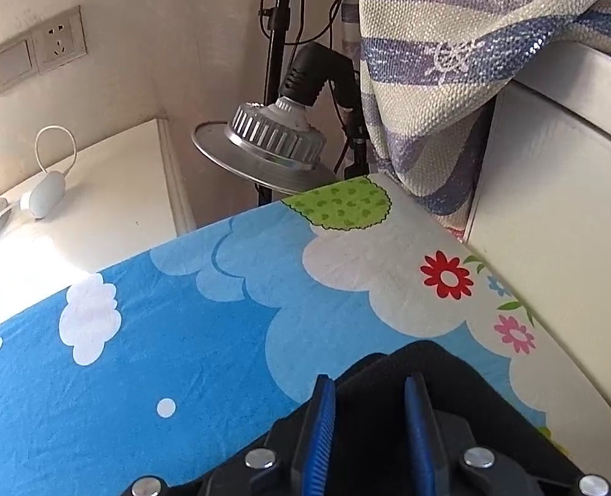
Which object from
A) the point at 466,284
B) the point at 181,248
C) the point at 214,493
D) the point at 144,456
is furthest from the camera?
the point at 181,248

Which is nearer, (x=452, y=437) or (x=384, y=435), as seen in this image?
(x=452, y=437)

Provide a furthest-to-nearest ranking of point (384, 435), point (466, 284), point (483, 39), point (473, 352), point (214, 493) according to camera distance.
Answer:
point (466, 284), point (473, 352), point (483, 39), point (384, 435), point (214, 493)

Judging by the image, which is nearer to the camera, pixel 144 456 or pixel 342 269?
pixel 144 456

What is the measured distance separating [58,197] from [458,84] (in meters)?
0.496

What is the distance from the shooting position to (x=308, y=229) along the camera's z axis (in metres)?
0.293

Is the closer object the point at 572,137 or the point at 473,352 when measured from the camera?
the point at 572,137

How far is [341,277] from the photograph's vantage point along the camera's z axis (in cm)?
25.6

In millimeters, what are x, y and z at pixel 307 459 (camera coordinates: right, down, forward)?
(-1, 45, 73)

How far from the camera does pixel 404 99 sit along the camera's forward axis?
0.200 meters

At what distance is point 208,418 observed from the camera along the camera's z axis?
0.190 m

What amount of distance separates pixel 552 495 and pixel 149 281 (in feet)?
0.900

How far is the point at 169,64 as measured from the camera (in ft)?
1.804

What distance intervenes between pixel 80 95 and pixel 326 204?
19.32 inches

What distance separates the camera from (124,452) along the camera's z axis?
0.578 feet

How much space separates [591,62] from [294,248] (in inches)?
8.89

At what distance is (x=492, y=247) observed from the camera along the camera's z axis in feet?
0.826

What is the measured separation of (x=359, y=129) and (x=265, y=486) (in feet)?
1.392

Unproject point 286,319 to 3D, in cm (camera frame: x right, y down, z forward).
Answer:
(-1.3, 4.4, 23.4)

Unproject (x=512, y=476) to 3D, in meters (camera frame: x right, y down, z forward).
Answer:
(0.040, 0.045, 0.057)

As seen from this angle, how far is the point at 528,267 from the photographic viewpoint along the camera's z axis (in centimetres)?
22.2

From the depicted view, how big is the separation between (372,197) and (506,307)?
5.71 inches

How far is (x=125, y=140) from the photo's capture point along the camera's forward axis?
0.543m
